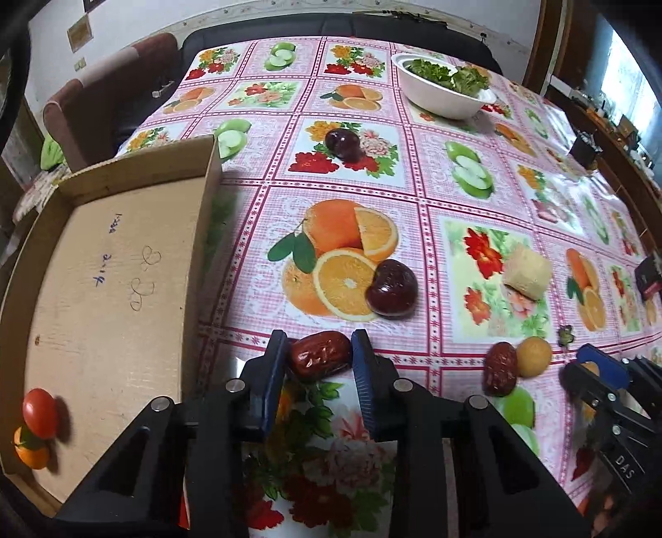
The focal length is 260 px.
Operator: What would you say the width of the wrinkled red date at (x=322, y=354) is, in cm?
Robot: 2.1cm
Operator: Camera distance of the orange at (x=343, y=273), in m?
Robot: 0.150m
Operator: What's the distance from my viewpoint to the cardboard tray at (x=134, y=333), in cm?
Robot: 12.1cm
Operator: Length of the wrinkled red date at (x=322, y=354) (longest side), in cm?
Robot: 3.0cm
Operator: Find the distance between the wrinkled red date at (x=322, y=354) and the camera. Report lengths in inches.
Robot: 4.3in
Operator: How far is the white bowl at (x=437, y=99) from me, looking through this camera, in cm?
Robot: 22.6cm
